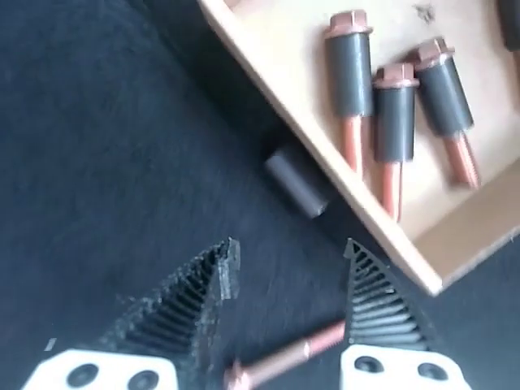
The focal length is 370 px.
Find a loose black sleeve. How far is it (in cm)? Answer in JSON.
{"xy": [296, 183], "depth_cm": 17.8}
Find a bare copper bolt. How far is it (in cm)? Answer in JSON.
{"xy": [284, 361], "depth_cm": 19.9}
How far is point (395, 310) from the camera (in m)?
0.092
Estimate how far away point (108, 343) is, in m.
0.082
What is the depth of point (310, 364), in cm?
20.5
